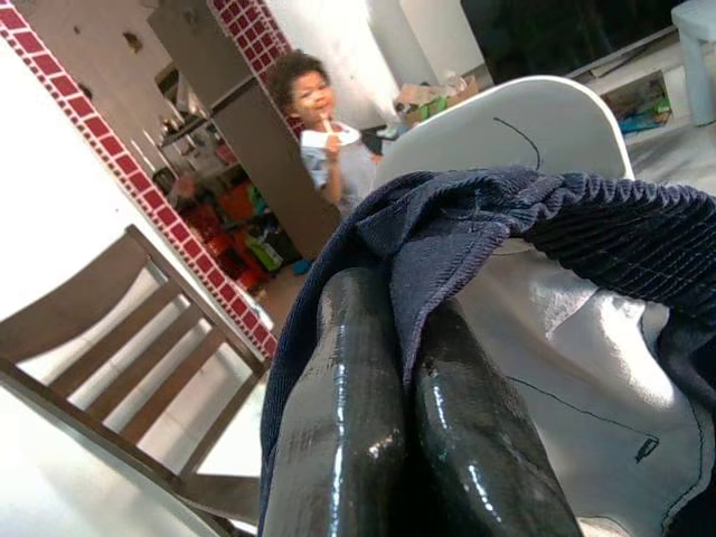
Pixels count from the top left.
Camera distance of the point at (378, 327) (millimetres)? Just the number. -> 69
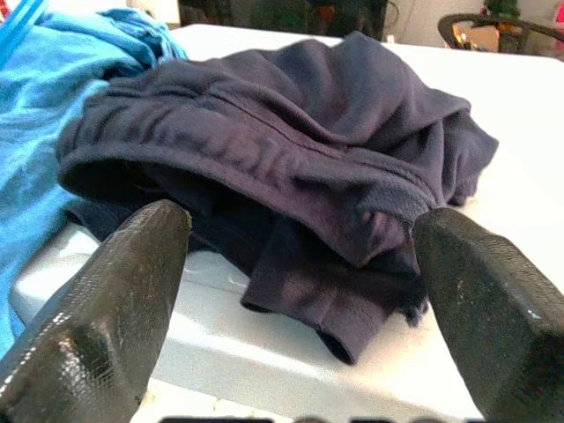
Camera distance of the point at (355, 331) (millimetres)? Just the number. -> 124
